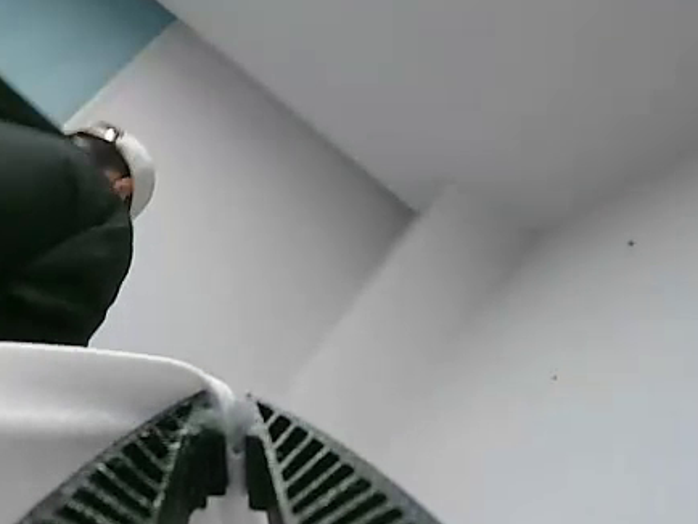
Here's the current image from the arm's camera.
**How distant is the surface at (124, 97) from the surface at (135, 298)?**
Approx. 2.2 feet.

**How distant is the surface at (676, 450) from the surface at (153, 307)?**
Approx. 4.8 feet.

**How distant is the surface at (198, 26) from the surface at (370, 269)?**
Approx. 3.1 feet.

